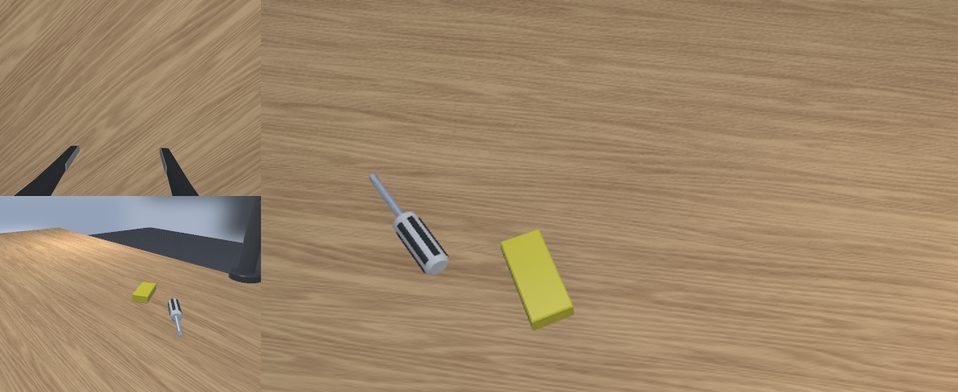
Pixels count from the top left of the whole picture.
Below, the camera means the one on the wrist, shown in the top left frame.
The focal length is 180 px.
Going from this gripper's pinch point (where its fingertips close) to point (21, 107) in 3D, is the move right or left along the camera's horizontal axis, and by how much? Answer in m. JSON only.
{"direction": "left", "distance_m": 0.126}

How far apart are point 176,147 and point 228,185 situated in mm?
79

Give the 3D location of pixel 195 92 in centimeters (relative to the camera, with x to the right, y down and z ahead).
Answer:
(7.2, -0.6, 20.0)

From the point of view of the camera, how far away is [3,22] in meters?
0.201

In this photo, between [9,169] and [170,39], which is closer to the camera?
[170,39]

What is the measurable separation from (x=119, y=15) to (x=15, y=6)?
116 millimetres

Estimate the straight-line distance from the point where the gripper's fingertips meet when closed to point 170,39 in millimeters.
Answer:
128

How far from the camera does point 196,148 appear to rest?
212 mm

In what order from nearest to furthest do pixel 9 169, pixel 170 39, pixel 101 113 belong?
pixel 170 39 → pixel 101 113 → pixel 9 169

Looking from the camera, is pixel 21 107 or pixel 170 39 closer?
pixel 170 39

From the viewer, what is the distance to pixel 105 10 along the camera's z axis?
0.625 ft

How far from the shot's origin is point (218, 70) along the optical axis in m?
0.193

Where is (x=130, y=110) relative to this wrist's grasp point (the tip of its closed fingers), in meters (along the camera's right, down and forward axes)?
(0.007, -0.022, 0.082)

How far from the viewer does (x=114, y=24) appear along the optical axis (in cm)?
19.2

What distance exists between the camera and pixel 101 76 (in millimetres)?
204

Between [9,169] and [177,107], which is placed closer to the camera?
[177,107]

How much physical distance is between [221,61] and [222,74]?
13mm

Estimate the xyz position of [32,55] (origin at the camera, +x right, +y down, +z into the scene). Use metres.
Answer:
(-0.113, -0.049, 0.206)

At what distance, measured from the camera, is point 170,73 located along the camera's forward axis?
19.8 cm

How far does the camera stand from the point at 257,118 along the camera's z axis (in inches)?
7.86

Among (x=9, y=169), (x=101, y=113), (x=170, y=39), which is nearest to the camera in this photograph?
(x=170, y=39)

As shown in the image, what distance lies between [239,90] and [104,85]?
0.493ft

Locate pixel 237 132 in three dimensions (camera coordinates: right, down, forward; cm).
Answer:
(12.3, 4.0, 20.4)

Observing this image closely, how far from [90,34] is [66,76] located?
0.055 metres

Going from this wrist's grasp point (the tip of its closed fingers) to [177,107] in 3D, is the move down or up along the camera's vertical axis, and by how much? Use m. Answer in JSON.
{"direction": "up", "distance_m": 0.026}

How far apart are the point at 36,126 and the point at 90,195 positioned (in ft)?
0.371

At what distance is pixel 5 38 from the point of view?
0.671 feet
